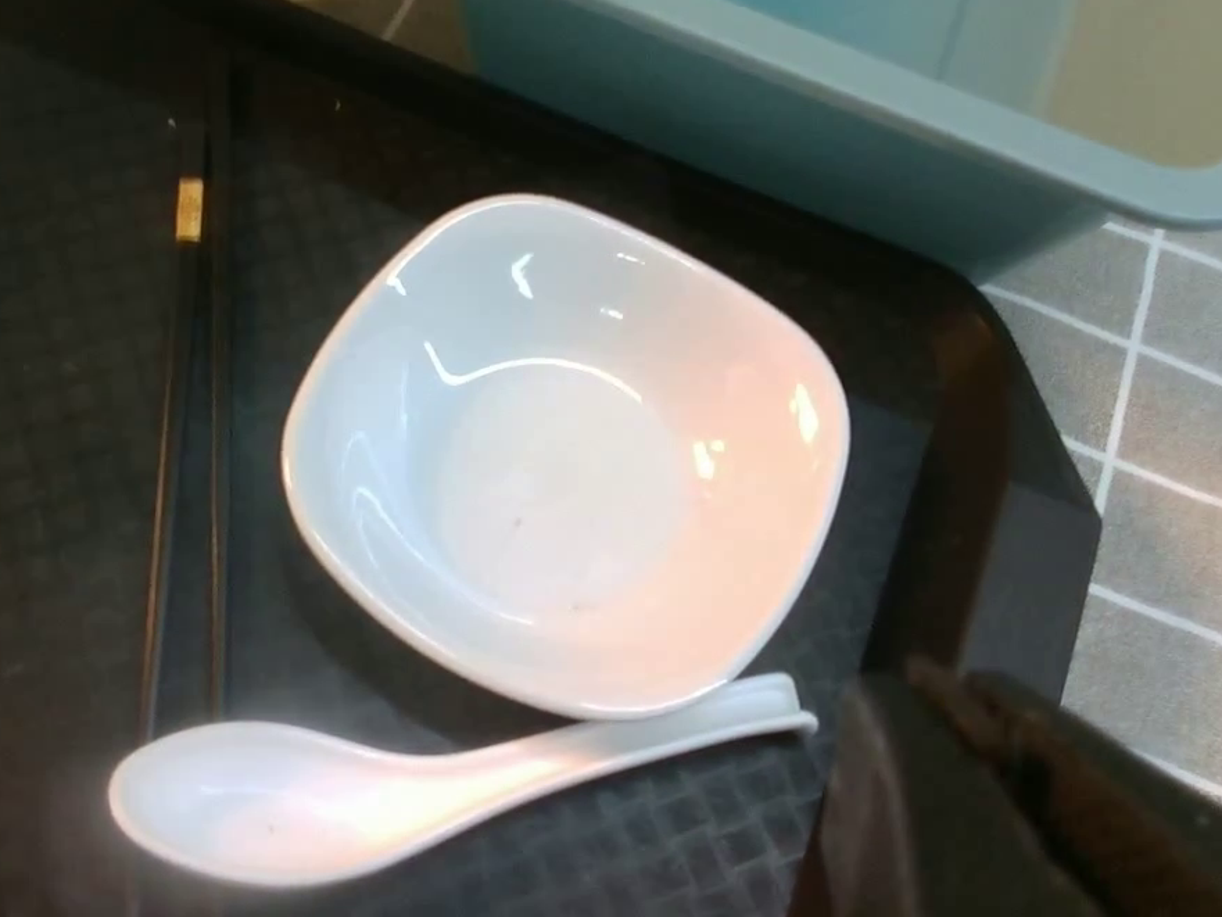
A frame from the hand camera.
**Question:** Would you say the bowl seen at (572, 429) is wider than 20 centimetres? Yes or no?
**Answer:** no

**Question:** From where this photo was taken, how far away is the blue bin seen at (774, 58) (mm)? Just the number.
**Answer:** 286

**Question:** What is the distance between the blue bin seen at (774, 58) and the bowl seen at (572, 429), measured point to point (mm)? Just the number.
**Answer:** 105

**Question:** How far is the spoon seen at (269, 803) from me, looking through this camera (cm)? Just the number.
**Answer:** 27.5

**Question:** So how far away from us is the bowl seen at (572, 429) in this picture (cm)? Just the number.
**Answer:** 33.4

